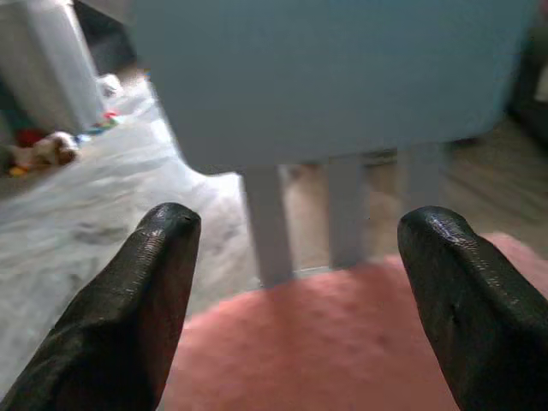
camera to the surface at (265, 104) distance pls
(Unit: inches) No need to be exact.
Roughly 12in from the viewpoint.
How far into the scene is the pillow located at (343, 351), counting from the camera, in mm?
Its depth is about 270mm.
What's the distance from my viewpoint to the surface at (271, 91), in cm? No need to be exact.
29cm from the camera.
